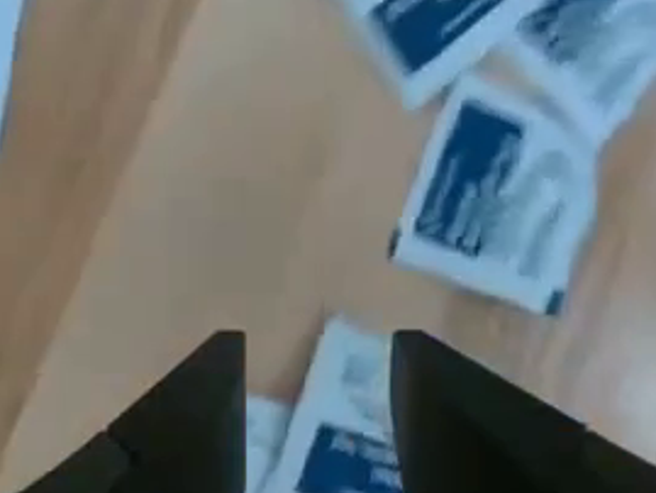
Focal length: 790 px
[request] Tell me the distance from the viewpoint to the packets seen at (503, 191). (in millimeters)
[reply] 209 millimeters
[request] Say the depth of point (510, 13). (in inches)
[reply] 8.0 inches
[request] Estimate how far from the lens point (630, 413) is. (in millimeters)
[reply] 237 millimeters
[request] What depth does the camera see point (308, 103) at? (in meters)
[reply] 0.186 meters
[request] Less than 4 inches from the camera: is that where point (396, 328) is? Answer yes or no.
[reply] no
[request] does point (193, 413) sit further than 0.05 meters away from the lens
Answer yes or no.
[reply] yes
